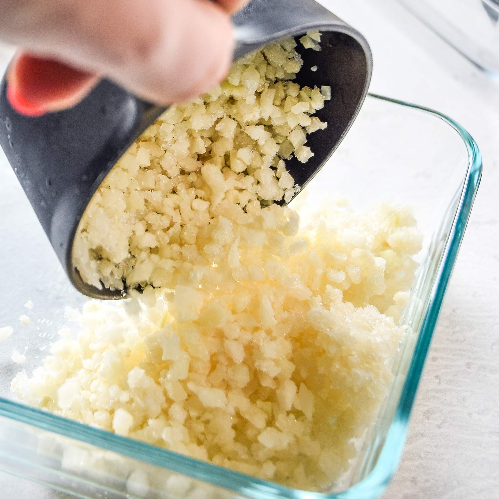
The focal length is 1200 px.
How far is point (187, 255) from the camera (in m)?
0.301
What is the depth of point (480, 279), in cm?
35.7
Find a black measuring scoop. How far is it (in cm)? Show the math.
Position in the image: (125, 115)
Endpoints: (21, 182), (359, 33)
Apparent size = √((359 − 21)² + (182 − 33)²) = 369 px
Real size ≈ 8.5 cm
Distance from the camera = focal length × real size / apparent size = 1200 × 8.5 / 369 = 27.6 cm
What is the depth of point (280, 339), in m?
0.298
